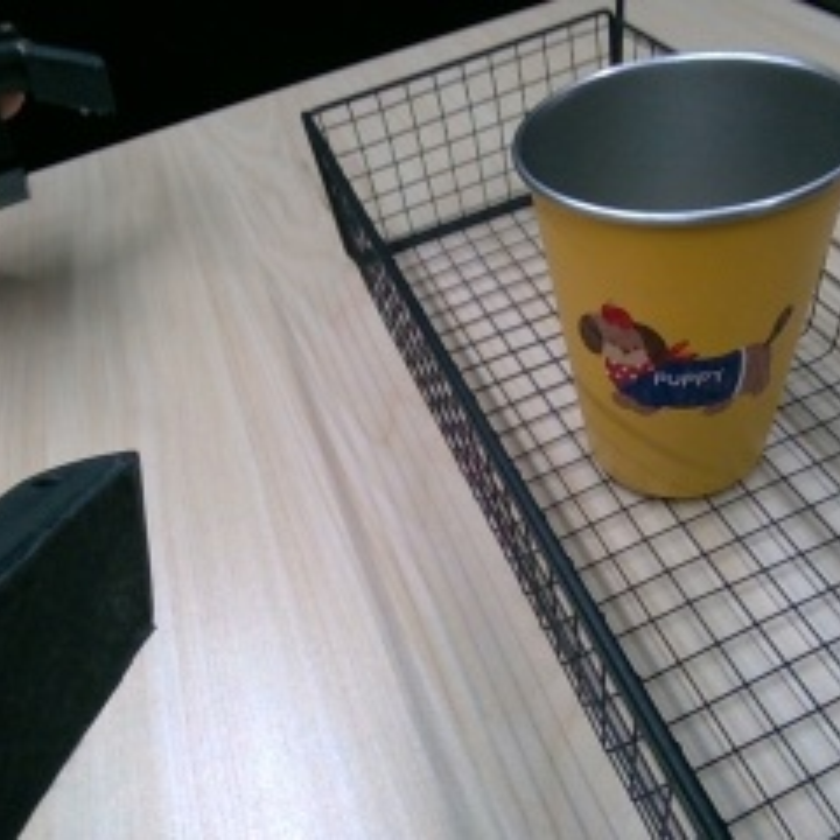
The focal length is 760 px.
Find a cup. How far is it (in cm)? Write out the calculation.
Position in the image: (691, 155)
Edges: (588, 436), (724, 54)
Apparent size = √((724 − 588)² + (436 − 54)²) = 405 px
True size ≈ 11.6 cm
Depth = focal length × true size / apparent size = 760 × 11.6 / 405 = 21.8 cm
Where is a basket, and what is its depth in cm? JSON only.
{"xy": [778, 733], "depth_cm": 19.5}
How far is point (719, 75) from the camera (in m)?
0.21
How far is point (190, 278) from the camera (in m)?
0.39
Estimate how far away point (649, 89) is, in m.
0.22
